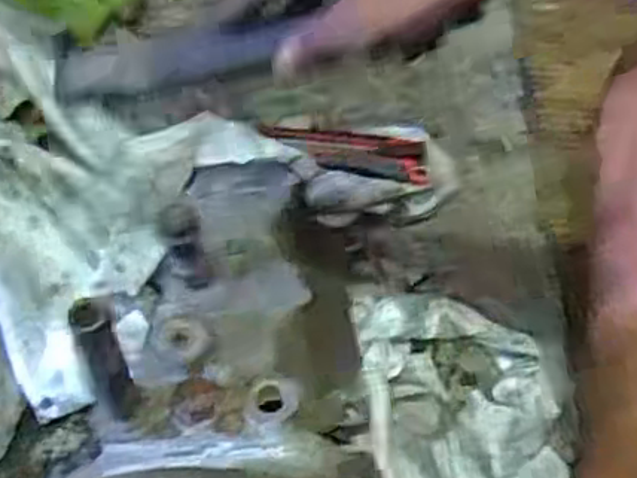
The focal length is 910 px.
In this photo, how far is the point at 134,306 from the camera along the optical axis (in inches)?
20.84

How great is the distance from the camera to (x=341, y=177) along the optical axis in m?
0.598

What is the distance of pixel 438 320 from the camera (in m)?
0.554

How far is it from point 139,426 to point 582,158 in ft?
1.271

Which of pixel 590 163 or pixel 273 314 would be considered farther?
pixel 590 163

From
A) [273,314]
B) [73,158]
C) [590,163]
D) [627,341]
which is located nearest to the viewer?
[273,314]

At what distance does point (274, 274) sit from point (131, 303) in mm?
108

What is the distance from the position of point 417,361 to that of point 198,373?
6.59 inches

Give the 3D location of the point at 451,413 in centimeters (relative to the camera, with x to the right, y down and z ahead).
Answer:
(7.4, 9.8, 52.5)

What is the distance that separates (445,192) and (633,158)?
0.419ft

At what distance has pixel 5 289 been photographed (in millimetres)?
518

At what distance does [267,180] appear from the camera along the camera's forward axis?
511 mm

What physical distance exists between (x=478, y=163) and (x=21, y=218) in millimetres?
313

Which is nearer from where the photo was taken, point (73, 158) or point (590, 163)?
point (73, 158)

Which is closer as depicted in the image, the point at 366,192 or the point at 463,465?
the point at 463,465

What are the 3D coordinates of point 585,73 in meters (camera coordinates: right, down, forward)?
(0.197, -0.123, 0.699)

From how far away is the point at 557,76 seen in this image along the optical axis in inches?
27.45

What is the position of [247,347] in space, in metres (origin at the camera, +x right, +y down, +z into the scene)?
(-0.034, 0.051, 0.431)

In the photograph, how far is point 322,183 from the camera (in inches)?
23.32

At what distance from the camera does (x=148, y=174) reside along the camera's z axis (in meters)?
0.587

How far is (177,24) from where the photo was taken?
0.686 meters

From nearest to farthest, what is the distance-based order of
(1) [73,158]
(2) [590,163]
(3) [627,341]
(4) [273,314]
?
(4) [273,314] → (3) [627,341] → (1) [73,158] → (2) [590,163]

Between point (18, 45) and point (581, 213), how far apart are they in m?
0.400
